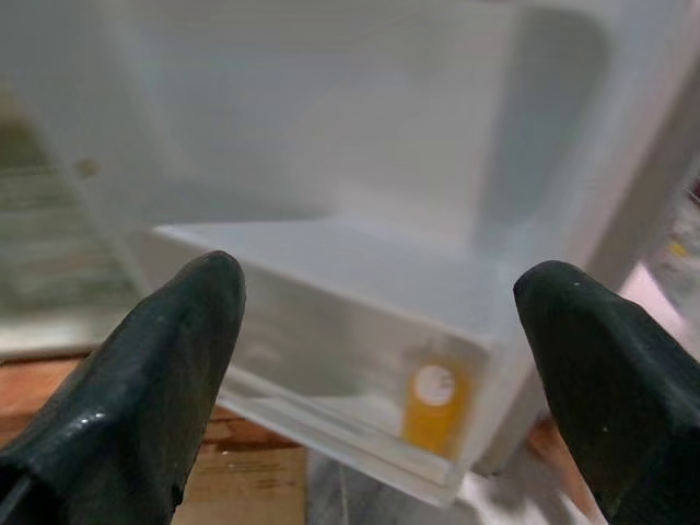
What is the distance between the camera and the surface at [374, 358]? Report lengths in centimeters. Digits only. 49.6
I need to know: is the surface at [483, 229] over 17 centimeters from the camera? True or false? true
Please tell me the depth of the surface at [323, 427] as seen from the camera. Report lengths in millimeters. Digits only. 549
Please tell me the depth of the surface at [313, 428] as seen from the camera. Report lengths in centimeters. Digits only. 55.6
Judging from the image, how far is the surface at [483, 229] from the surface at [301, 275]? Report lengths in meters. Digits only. 0.133
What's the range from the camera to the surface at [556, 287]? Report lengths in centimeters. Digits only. 8.7
